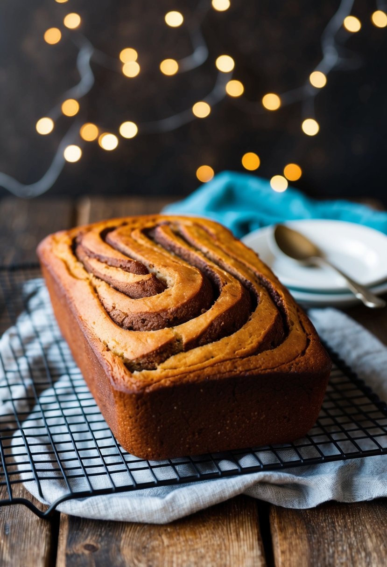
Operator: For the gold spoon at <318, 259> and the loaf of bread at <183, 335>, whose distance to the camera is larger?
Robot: gold spoon
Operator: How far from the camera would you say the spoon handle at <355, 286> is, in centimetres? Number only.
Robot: 78.1
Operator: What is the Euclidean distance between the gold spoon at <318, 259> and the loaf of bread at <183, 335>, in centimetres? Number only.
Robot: 25.5
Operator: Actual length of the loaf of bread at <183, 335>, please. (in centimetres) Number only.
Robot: 22.3
